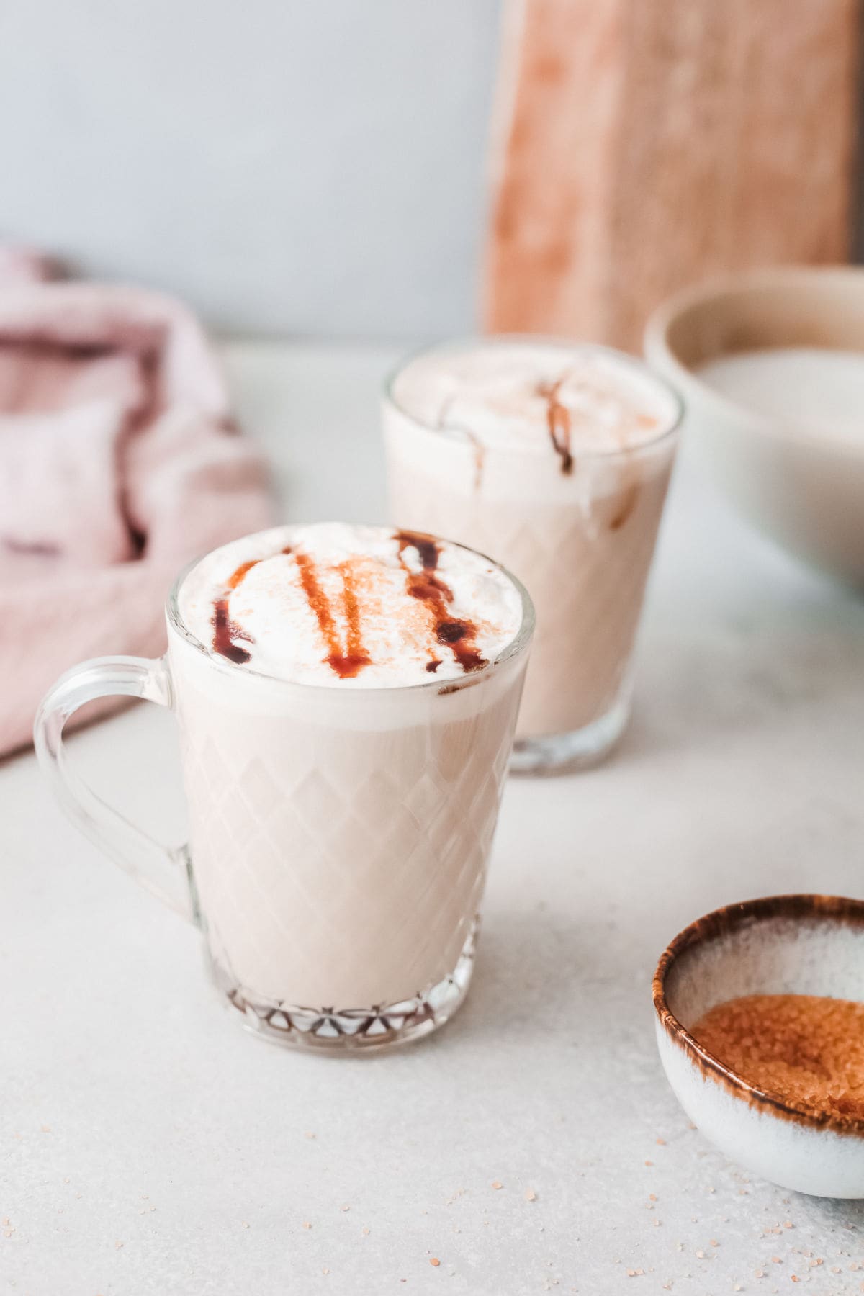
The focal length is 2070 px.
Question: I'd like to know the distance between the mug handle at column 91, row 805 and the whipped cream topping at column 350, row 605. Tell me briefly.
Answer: About 86 millimeters apart.

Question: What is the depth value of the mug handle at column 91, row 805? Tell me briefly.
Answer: 504 millimeters, roughly.

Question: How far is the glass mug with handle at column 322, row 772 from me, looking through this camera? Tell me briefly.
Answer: That's 462 millimeters.

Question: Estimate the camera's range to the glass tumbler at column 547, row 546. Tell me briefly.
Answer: About 577 millimeters.

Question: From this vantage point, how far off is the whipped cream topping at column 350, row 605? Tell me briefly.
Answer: The camera is 474 millimeters from the whipped cream topping at column 350, row 605.

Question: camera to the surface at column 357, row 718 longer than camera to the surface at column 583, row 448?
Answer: No

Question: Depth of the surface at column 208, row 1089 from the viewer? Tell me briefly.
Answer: 487 millimeters from the camera.

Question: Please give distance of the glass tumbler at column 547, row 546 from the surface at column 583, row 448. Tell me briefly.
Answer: roughly 29 millimeters

